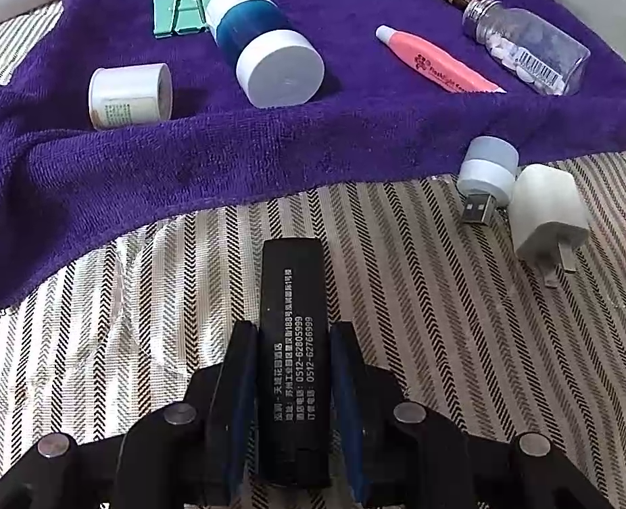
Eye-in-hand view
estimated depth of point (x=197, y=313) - 0.132 m.
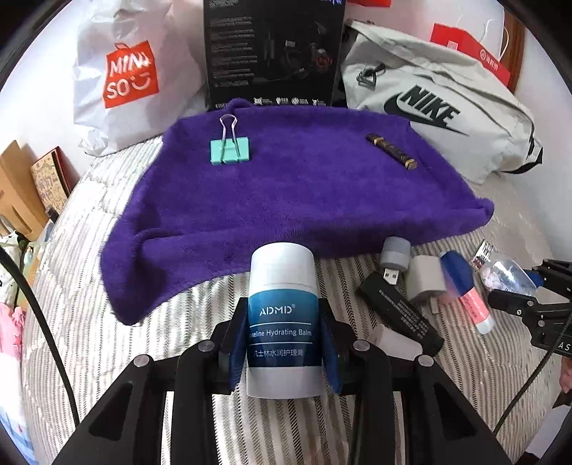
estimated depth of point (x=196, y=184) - 0.193 m.
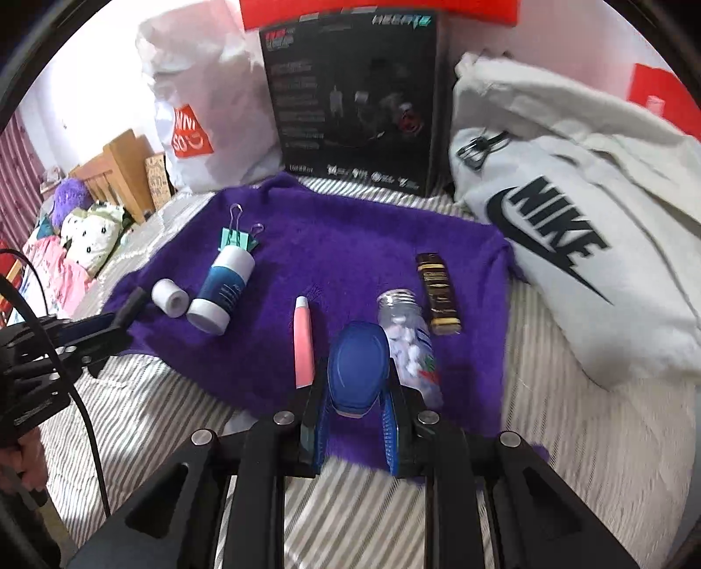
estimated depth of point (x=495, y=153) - 0.206 m.
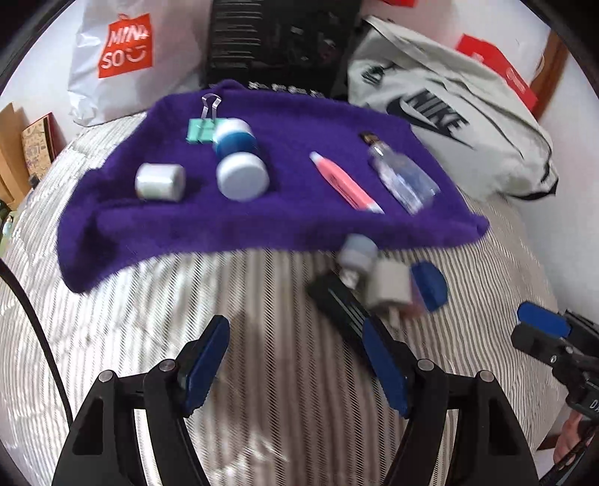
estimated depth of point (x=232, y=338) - 0.124 m.
